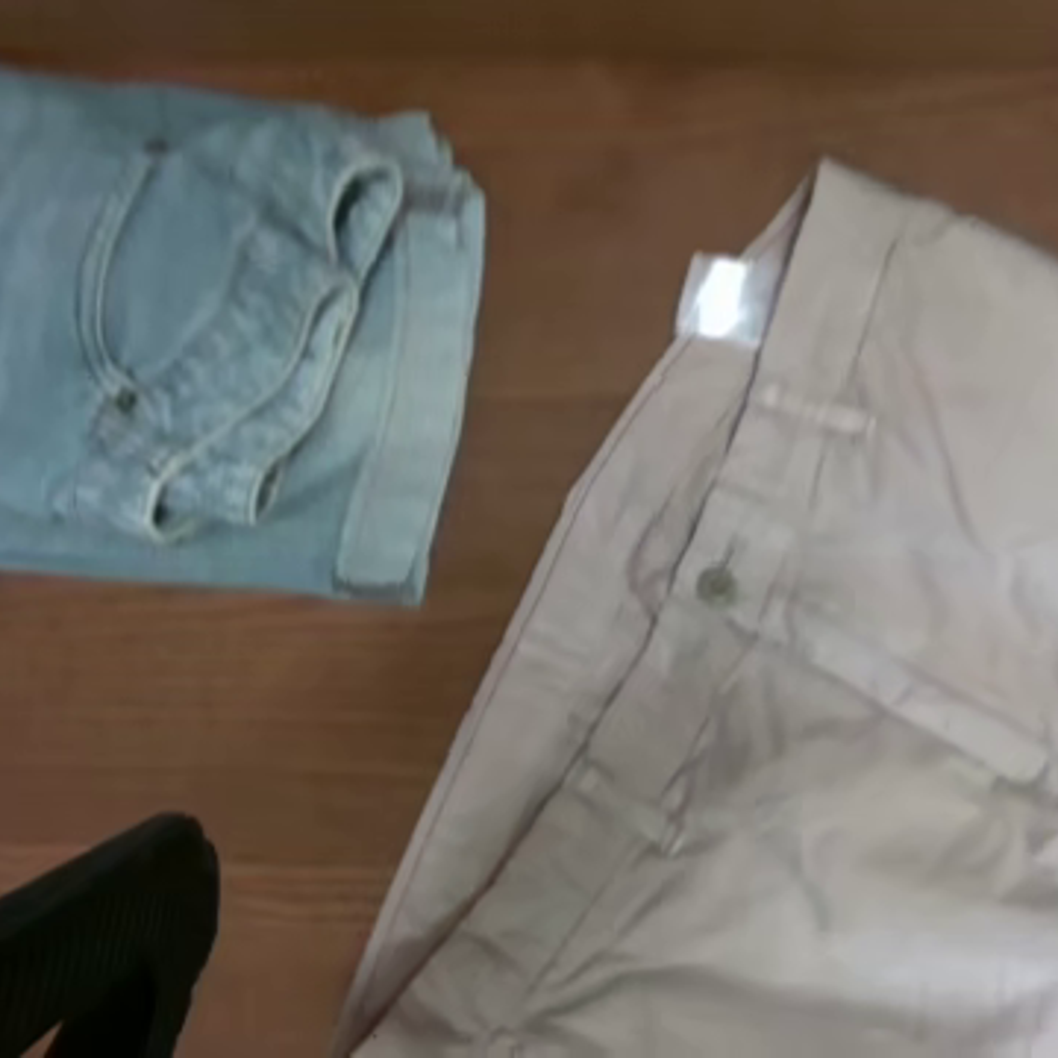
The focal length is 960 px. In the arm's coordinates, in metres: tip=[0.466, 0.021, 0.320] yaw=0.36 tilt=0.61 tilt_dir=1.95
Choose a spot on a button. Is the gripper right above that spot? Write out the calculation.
Button: pixel (718, 586)
Going straight down, the gripper lands at: (664, 724)
Error right in the picture ≈ 0.024 m
Error up in the picture ≈ 0.060 m
Picture right, in the arm's axes = (cos(yaw), sin(yaw)) = (cos(0.36), sin(0.36)) = (0.936, 0.352)
Picture up, in the arm's axes = (-sin(yaw), cos(yaw)) = (-0.352, 0.936)
Move = error right × picture right + error up × picture up = 0.024 × (0.936, 0.352) + 0.060 × (-0.352, 0.936) = (0.001, 0.065) m
Target = tip + move = (0.466, 0.021) + (0.001, 0.065) = (0.467, 0.086) m
Distance to move = √(0.001² + 0.065²) = 0.065 m
Lined up (within 0.02 m)? 0.065 ≥ 0.02, so no
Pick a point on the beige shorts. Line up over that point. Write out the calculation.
Beige shorts: pixel (1024, 577)
Going straight down, the gripper lands at: (664, 724)
Error right in the picture ≈ 0.158 m
Error up in the picture ≈ 0.065 m
Picture right, in the arm's axes = (cos(yaw), sin(yaw)) = (cos(0.36), sin(0.36)) = (0.936, 0.352)
Picture up, in the arm's axes = (-sin(yaw), cos(yaw)) = (-0.352, 0.936)
Move = error right × picture right + error up × picture up = 0.158 × (0.936, 0.352) + 0.065 × (-0.352, 0.936) = (0.125, 0.116) m
Target = tip + move = (0.466, 0.021) + (0.125, 0.116) = (0.591, 0.137) m
Distance to move = √(0.125² + 0.116²) = 0.171 m
Lined up before the move (within 0.02 m)? 0.171 ≥ 0.02, so no
